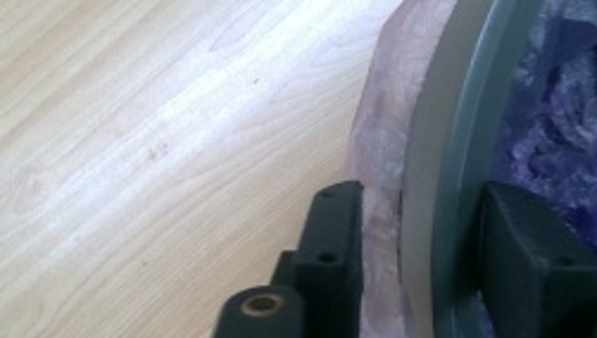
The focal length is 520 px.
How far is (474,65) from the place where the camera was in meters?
0.090

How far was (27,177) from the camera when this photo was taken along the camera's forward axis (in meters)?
0.397

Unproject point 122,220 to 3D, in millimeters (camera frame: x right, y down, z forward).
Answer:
(-125, 38, 396)

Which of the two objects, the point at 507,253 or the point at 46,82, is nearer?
the point at 507,253

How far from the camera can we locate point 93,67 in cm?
39.3

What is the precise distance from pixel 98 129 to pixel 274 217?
0.453 feet

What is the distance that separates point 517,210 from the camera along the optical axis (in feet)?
0.286

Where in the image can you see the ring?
(443, 160)

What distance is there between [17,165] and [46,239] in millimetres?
55

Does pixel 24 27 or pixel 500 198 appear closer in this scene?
pixel 500 198

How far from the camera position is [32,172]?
0.397 metres

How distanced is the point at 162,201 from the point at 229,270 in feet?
0.229

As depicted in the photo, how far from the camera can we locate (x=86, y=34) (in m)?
0.392

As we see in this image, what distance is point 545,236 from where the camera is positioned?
0.078 m

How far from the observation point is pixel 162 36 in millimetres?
390

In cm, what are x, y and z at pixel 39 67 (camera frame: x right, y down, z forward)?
(-17.6, -6.9, 39.4)

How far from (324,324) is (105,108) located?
1.140 ft

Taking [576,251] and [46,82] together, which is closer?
[576,251]
